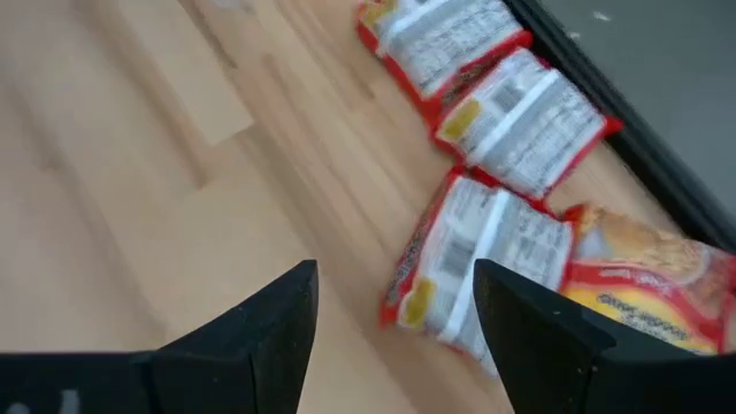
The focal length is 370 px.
What depth would a depth sensor at the camera report for the spot at column 73, row 51? Reply in plain English.

Around 29.6 centimeters.

How far away from the viewer does the spot at column 328, row 199 sit? Reply in plain English.

Its depth is about 29.0 centimeters.

Is distance camera to the spot at column 611, row 221 smaller than 10 centimeters?

nope

